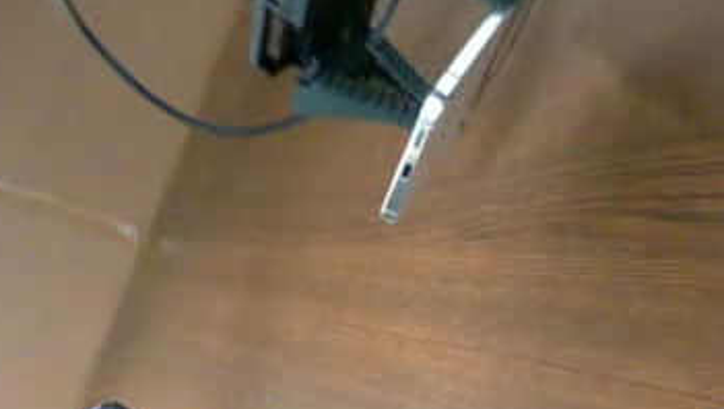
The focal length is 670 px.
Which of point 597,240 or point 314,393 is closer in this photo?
point 597,240

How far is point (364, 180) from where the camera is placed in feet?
1.627

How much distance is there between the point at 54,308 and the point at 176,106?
0.304m

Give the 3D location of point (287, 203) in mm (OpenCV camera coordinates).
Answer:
(-62, -1, 588)

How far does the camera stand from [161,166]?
0.942 m

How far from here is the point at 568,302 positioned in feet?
0.988

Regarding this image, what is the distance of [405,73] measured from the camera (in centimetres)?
32.5

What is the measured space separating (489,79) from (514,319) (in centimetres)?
15.8

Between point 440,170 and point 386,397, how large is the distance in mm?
141

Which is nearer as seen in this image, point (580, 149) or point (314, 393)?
point (580, 149)

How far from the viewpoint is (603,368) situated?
0.273 m

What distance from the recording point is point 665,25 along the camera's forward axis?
314mm

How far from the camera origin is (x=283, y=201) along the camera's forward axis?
594 millimetres

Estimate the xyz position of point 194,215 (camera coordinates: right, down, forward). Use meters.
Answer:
(-0.186, 0.013, 0.777)

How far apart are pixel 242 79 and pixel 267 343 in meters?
0.409

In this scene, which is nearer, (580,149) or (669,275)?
(669,275)

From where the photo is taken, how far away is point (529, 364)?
30.7 cm

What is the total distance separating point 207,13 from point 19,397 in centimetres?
55.9

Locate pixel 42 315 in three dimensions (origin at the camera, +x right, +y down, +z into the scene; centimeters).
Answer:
(-39.6, 13.8, 87.4)

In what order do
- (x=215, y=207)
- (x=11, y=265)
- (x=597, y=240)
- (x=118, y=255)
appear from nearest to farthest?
(x=597, y=240) < (x=215, y=207) < (x=11, y=265) < (x=118, y=255)

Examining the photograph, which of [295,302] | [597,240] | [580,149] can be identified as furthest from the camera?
[295,302]

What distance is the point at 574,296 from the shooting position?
0.299 m
